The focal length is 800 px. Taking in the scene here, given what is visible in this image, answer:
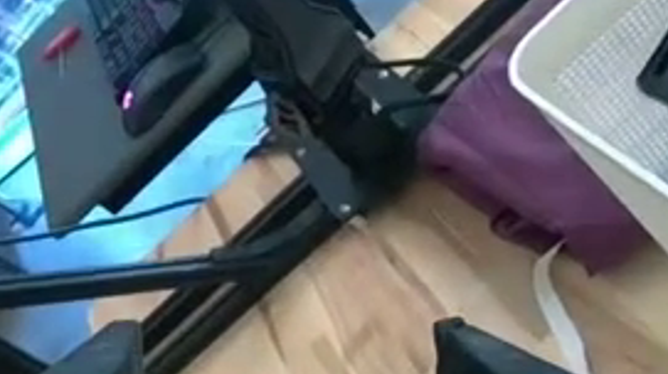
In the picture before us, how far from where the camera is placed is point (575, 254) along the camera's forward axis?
56.9cm

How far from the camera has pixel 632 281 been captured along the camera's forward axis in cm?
53.4

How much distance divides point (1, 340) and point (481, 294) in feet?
1.324

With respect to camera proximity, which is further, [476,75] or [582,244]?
[476,75]

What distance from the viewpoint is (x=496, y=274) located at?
599 millimetres

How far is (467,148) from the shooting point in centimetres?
59.6

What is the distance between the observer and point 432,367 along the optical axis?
0.582 meters

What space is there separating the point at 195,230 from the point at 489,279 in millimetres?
372

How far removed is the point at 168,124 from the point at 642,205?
62.6 centimetres

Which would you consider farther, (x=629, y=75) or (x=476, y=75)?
(x=476, y=75)

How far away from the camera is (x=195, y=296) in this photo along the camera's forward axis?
0.757 metres

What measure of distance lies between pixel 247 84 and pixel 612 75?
549mm

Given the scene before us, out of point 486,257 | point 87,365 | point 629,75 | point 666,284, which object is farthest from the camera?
point 486,257

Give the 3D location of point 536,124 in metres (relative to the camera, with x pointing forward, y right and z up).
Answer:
(0.566, 0.133, 0.041)

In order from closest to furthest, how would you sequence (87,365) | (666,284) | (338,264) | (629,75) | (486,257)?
(87,365) → (629,75) → (666,284) → (486,257) → (338,264)

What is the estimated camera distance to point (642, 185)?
330mm

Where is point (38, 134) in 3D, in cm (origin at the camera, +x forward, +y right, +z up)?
(115.1, -44.2, 7.9)

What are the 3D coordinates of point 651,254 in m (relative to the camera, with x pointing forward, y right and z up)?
(0.538, 0.199, -0.044)

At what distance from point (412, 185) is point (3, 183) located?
9.900ft

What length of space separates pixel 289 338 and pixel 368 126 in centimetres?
19.3

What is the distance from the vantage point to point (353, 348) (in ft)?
2.081

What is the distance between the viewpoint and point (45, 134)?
1129 millimetres

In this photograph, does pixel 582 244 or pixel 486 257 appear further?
pixel 486 257
